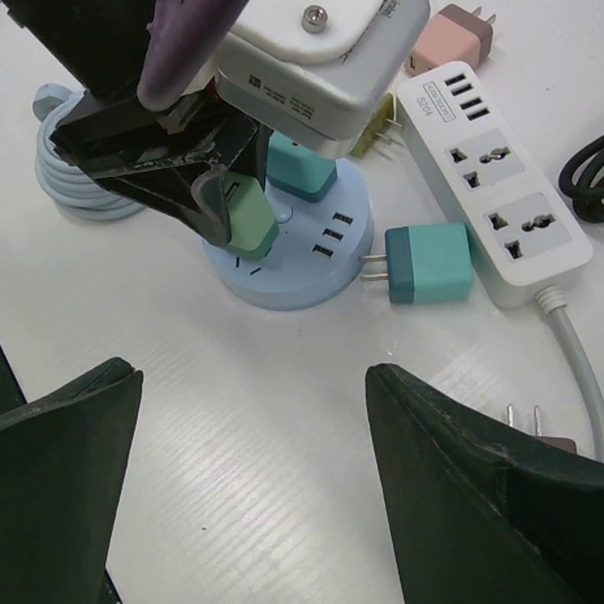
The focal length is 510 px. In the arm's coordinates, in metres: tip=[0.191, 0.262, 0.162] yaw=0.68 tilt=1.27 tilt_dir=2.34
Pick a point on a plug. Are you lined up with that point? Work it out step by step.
Plug: at (426, 257)
Where the gripper would land, going straight down: (328, 442)
Offset right in the image ≈ 0.062 m
Offset up in the image ≈ 0.095 m
Image right, in the arm's axes = (cos(yaw), sin(yaw)) = (cos(0.68), sin(0.68)) = (0.778, 0.629)
Image up, in the arm's axes = (-sin(yaw), cos(yaw)) = (-0.629, 0.778)
Move = offset right * image right + offset up * image up = 0.062 * (0.778, 0.629) + 0.095 * (-0.629, 0.778) = (-0.012, 0.113) m
Goal = tip + move = (0.191, 0.262) + (-0.012, 0.113) = (0.179, 0.375) m
Length of the move = sqrt((-0.012)^2 + 0.113^2) = 0.114 m
Lined up (within 0.02 m)? 0.114 >= 0.02, so no
